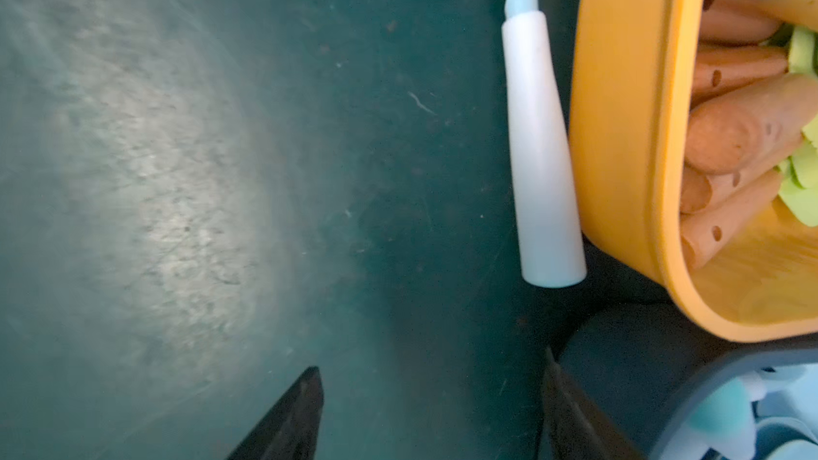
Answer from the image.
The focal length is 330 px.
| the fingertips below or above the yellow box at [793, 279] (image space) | Below. |
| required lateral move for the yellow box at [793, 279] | Right. |
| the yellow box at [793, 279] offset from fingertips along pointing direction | 59 millimetres. |
